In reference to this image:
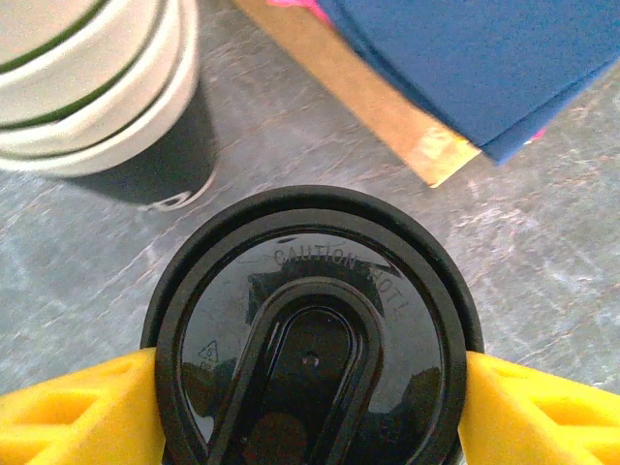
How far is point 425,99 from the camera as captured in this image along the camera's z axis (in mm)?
161

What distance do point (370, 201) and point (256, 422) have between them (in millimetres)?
58

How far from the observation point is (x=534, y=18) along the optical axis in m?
0.171

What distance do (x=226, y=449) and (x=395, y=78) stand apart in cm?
15.4

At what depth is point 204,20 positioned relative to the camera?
236 millimetres

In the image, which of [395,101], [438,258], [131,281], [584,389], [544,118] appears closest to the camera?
[584,389]

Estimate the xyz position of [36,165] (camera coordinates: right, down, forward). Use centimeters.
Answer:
(-7.5, -1.7, 10.2)

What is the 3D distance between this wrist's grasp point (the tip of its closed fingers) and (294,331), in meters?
0.015

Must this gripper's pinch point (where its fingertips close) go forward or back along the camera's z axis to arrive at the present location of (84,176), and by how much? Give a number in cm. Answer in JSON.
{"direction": "forward", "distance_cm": 2.9}

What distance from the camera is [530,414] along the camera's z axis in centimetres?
6.3

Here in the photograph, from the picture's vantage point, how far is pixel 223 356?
0.280ft

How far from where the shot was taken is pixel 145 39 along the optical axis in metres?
0.092

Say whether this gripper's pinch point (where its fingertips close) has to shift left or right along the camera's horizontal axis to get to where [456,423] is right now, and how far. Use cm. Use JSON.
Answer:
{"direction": "right", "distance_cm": 3.1}

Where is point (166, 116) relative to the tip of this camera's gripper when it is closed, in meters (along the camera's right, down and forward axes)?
(-0.046, -0.070, 0.023)

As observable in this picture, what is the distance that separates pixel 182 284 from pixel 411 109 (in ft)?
0.434

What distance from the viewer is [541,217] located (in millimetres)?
225

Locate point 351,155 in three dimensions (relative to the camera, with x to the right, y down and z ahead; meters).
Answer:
(0.022, -0.044, 0.225)

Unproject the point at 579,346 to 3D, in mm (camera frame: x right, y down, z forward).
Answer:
(150, 66, 212)

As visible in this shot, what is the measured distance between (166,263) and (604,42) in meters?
0.238

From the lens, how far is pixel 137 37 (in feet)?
0.292

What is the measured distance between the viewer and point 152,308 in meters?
0.093

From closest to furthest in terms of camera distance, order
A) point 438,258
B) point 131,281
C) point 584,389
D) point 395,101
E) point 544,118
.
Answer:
point 584,389
point 438,258
point 544,118
point 395,101
point 131,281

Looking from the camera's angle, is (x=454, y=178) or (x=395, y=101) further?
(x=454, y=178)

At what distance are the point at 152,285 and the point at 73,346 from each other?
0.166 ft

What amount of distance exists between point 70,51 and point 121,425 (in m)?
0.073

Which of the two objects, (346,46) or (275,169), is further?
(275,169)
